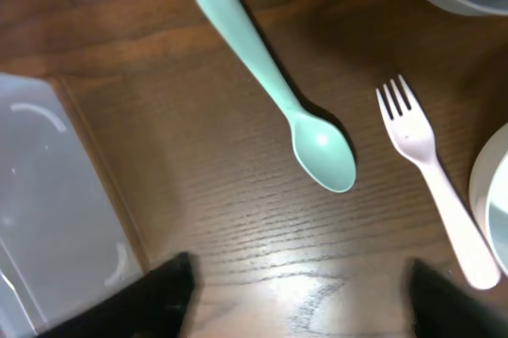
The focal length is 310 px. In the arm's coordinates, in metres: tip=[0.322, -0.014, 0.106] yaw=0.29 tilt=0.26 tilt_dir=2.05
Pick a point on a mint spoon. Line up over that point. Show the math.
Mint spoon: pixel (320, 145)
Where the gripper would land: (306, 188)
Error right in the picture ≈ 0.008 m
Error up in the picture ≈ 0.031 m
Picture right, in the arm's axes = (cos(yaw), sin(yaw)) = (cos(0.29), sin(0.29)) = (0.958, 0.286)
Picture up, in the arm's axes = (-sin(yaw), cos(yaw)) = (-0.286, 0.958)
Move = error right × picture right + error up × picture up = 0.008 × (0.958, 0.286) + 0.031 × (-0.286, 0.958) = (-0.001, 0.032) m
Goal = tip + move = (0.322, -0.014) + (-0.001, 0.032) = (0.321, 0.018) m
Distance to move = √((-0.001)² + 0.032²) = 0.032 m
Lined up before moving (within 0.02 m)? 0.032 ≥ 0.02, so no
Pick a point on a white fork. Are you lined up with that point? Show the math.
White fork: pixel (407, 125)
Where the gripper would land: (306, 188)
Error right in the picture ≈ 0.063 m
Error up in the picture ≈ 0.045 m
Picture right, in the arm's axes = (cos(yaw), sin(yaw)) = (cos(0.29), sin(0.29)) = (0.958, 0.286)
Picture up, in the arm's axes = (-sin(yaw), cos(yaw)) = (-0.286, 0.958)
Move = error right × picture right + error up × picture up = 0.063 × (0.958, 0.286) + 0.045 × (-0.286, 0.958) = (0.047, 0.061) m
Goal = tip + move = (0.322, -0.014) + (0.047, 0.061) = (0.369, 0.047) m
Distance to move = √(0.047² + 0.061²) = 0.077 m
Lined up (within 0.02 m)? 0.077 ≥ 0.02, so no
